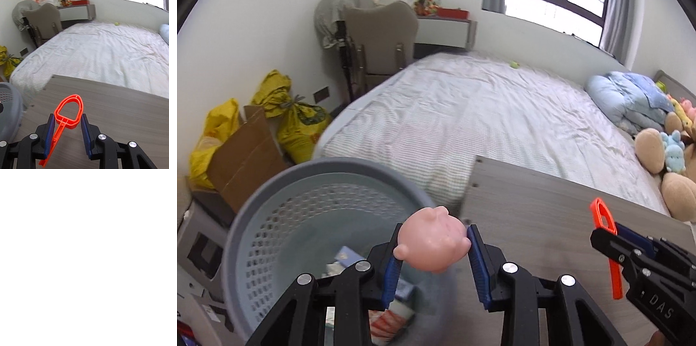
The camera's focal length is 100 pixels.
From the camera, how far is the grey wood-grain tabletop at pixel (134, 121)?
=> Depth: 182 millimeters.
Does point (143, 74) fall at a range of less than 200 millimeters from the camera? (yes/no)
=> No.
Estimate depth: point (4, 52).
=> 952 millimeters.
